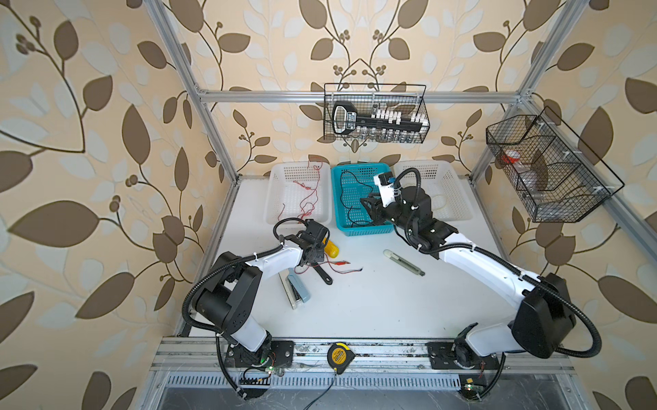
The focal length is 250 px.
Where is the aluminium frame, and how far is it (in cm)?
(639, 233), 55.0 cm
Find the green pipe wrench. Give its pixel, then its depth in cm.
(329, 280), 89.8 cm
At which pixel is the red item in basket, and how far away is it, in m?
(512, 160), 0.822 m
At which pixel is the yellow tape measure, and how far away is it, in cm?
(339, 356), 72.0 cm
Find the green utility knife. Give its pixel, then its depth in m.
(387, 253), 0.964 m
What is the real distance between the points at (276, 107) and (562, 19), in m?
0.951
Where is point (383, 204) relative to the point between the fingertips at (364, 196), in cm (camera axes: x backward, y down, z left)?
9.5, 2.3, -4.0
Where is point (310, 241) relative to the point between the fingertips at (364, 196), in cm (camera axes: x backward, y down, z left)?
5.1, 13.2, 16.4
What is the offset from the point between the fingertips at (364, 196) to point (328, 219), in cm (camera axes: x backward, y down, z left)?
-16.8, 8.2, 11.9
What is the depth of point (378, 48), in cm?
82.0
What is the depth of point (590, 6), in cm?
69.7
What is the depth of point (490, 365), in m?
0.731
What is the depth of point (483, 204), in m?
1.177
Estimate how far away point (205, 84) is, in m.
0.921
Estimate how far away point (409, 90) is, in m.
0.920
